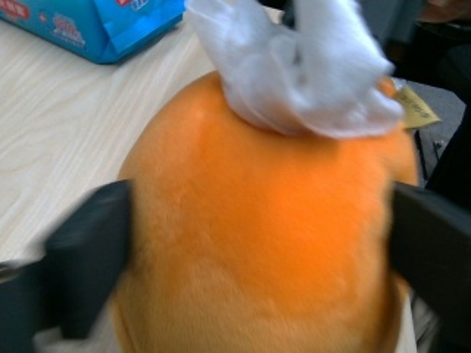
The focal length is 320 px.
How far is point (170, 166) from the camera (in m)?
0.085
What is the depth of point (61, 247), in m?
0.059
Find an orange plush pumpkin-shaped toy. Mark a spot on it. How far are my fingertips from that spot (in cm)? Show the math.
Where the fingertips would meet: pixel (255, 197), depth ≈ 11.4 cm
Orange plush pumpkin-shaped toy: pixel (259, 275), depth ≈ 7.2 cm
Forward = object depth - fingertip depth = 7.2 - 11.4 = -4.2 cm
Right of the fingertips ≈ -0.2 cm
Down from the fingertips ≈ 1.5 cm
Distance = √(forward² + right² + down²) = √((-4.2)² + (-0.2)² + 1.5²) = 4.5 cm
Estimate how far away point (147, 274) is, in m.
0.082
